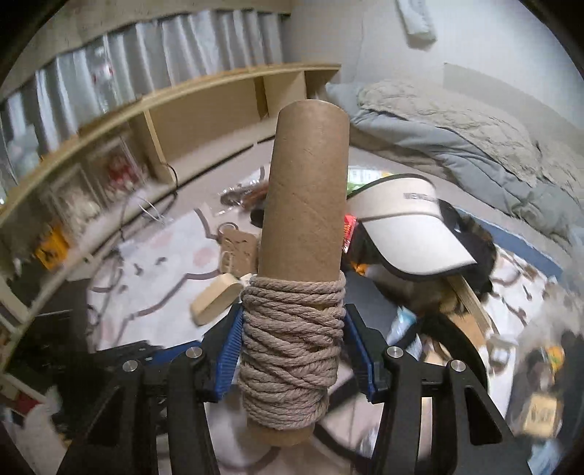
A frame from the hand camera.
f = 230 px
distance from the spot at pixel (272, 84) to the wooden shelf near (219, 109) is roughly 30.3 cm
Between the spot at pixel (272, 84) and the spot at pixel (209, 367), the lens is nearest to the spot at pixel (209, 367).
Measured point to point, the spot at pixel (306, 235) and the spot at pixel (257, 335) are 5.0 cm apart.
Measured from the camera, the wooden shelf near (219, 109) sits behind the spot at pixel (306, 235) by 71.6 cm.
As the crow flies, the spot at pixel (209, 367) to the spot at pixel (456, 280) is 32.1 cm.
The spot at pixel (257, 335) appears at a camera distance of 9.7 cm.
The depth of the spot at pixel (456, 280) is 25.8 cm.
